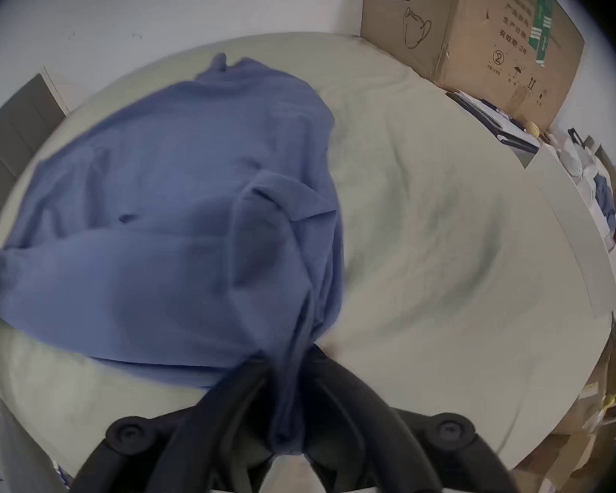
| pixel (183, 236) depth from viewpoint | 5.2 inches |
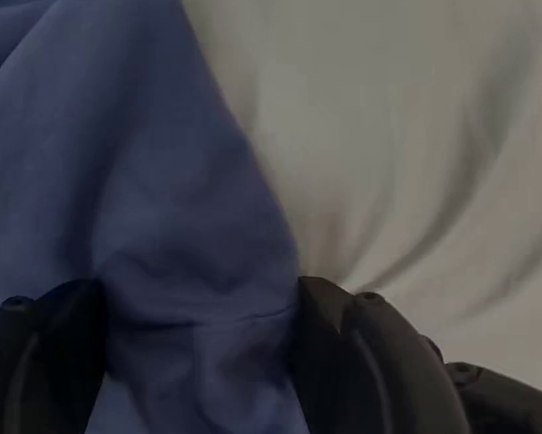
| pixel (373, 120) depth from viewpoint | 4.1 inches |
